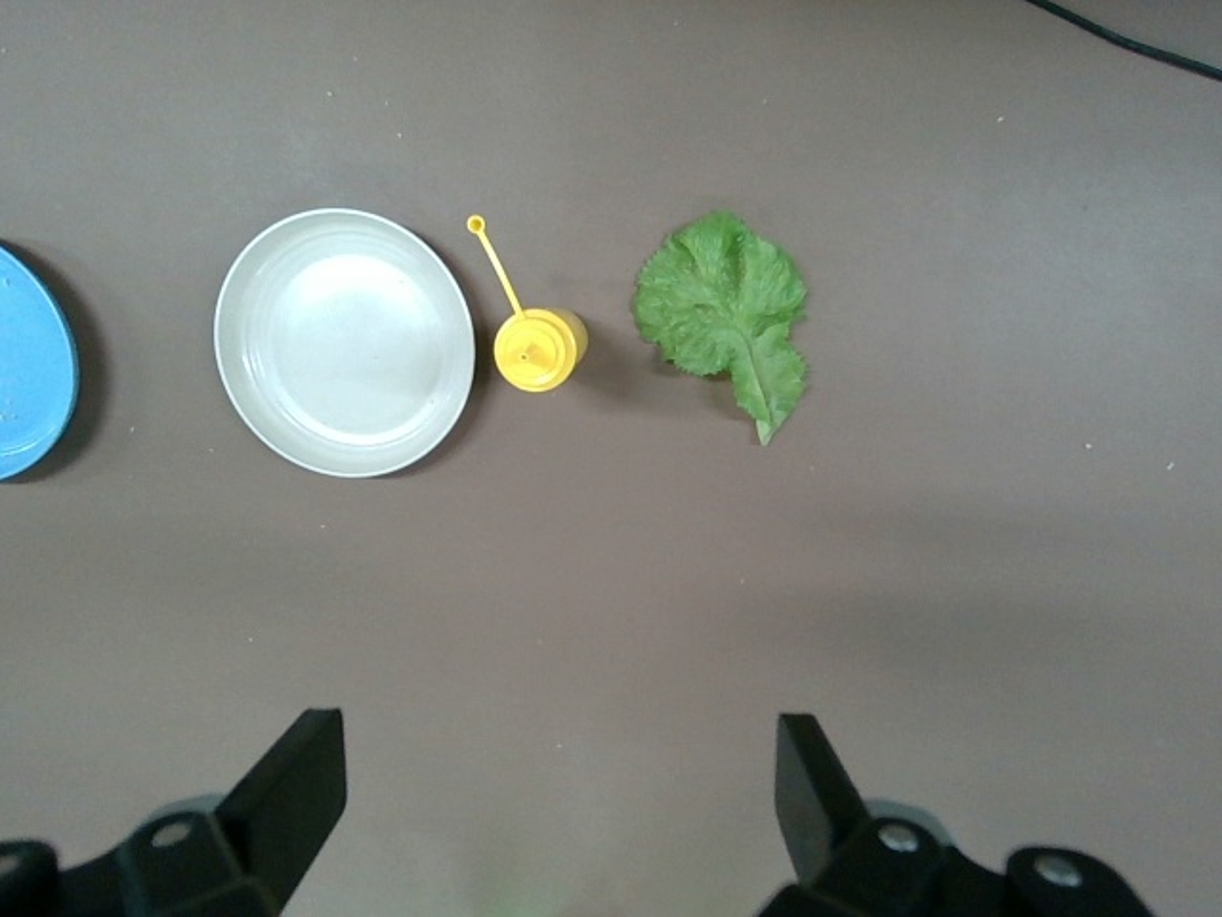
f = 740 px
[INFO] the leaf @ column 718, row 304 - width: 14 cm
